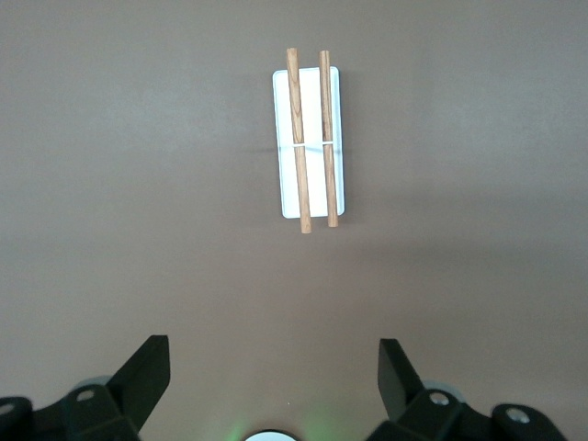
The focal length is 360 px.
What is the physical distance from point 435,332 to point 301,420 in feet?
1.032

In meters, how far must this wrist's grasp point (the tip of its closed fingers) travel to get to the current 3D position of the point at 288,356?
0.545

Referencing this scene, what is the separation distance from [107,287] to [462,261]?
2.121ft

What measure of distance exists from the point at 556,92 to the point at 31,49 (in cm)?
85.3

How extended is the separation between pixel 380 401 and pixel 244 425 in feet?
0.900

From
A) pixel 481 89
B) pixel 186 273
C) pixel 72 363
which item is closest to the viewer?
pixel 481 89

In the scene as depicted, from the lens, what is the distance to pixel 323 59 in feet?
1.546

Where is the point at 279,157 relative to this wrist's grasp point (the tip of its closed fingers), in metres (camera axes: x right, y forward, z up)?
(-0.018, 0.433, 0.174)

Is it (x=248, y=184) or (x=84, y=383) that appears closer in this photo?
(x=248, y=184)

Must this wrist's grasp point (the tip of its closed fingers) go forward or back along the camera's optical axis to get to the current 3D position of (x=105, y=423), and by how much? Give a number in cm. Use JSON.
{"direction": "back", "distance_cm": 7.4}

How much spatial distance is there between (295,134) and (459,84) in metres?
0.305

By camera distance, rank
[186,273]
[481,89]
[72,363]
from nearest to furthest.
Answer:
[481,89], [186,273], [72,363]

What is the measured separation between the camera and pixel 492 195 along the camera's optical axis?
0.604 meters

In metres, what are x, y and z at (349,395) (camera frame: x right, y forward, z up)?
(0.102, 0.687, -0.332)

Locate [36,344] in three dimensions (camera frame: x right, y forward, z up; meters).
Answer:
(-0.503, 0.682, -0.233)

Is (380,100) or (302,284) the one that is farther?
(302,284)

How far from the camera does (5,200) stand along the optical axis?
62.6cm

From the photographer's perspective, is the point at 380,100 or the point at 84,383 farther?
the point at 84,383

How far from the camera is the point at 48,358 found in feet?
2.254

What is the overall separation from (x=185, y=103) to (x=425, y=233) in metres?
0.466

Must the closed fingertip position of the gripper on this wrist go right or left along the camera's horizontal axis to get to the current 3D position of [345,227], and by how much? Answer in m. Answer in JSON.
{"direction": "right", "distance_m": 0.096}

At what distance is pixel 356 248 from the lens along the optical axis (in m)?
0.630

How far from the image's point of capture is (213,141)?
599 mm

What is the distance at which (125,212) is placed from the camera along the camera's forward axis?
0.627 meters

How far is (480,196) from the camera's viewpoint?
60.5 cm

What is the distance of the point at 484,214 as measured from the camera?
0.611 m

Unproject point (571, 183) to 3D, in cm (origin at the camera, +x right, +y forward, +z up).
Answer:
(46.5, 59.6, 7.0)
